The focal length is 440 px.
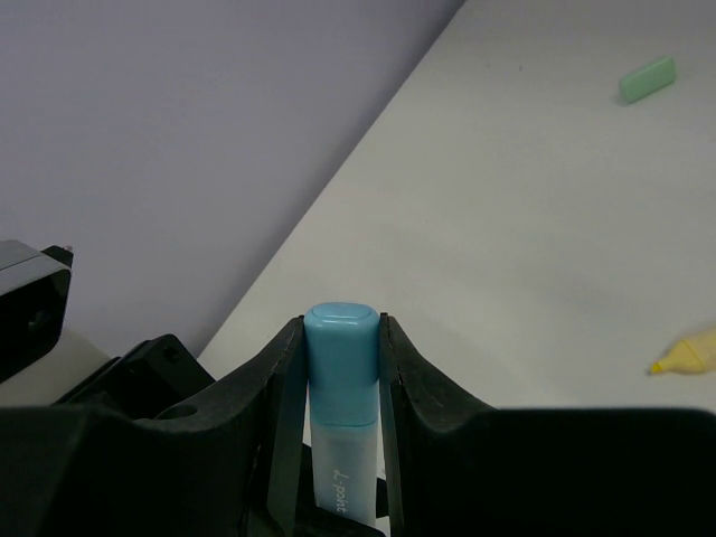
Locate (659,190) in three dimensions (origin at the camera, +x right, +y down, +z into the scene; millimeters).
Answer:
(231, -63, 338)

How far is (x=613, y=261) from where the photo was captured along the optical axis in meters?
0.333

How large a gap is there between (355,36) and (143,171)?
12.73 inches

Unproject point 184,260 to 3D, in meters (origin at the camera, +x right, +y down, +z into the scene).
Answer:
(-0.229, -0.015, 0.572)

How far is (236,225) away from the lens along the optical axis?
0.593 metres

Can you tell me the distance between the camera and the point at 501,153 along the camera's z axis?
0.455 metres

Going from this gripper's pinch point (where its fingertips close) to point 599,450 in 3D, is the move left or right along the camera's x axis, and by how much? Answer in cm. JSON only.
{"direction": "right", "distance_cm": 2.3}

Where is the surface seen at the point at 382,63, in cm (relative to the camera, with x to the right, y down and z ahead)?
(3.1, -29.4, 62.0)

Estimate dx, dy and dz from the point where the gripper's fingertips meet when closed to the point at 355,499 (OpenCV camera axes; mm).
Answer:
(3, 65, 14)

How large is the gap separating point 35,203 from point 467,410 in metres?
0.539

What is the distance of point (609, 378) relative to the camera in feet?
0.973

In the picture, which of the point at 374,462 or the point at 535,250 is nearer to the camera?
the point at 374,462

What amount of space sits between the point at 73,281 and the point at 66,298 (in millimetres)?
411

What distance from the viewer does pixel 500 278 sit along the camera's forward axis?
0.385 m

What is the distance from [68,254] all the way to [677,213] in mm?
380

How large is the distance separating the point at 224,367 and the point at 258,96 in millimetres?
342

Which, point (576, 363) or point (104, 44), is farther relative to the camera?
point (104, 44)

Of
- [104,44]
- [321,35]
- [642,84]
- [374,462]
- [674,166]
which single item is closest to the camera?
[374,462]

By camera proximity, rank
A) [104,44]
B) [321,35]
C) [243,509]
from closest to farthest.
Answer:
[243,509] < [104,44] < [321,35]

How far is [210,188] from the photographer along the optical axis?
55.7 centimetres

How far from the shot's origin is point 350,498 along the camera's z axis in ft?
0.533

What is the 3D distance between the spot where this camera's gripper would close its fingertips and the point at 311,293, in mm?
382

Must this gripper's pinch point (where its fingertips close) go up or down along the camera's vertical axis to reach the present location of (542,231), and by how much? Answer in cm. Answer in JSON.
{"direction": "up", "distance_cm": 5.5}

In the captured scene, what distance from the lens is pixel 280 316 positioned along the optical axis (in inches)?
21.38

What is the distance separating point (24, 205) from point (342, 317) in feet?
1.583

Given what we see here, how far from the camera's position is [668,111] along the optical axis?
36.6cm

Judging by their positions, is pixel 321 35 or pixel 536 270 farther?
pixel 321 35
